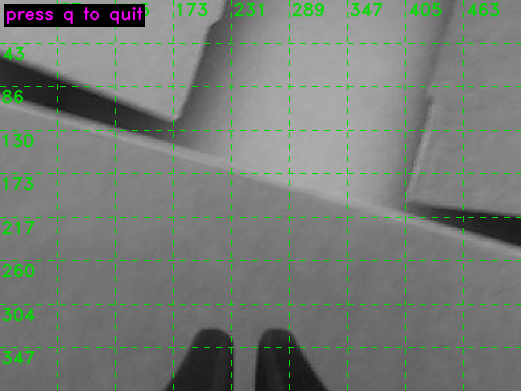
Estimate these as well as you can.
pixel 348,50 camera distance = 41.0 cm.
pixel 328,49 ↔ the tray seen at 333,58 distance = 0.7 cm.
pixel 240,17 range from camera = 41.7 cm.
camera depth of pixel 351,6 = 41.7 cm.
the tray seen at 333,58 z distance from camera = 40.9 cm.
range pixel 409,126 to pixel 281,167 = 7.9 cm.
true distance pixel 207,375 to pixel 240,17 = 34.7 cm.
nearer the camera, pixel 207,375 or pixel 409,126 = Pixel 207,375.
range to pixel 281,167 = 39.2 cm.
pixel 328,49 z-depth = 41.1 cm.
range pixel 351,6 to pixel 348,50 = 3.0 cm.
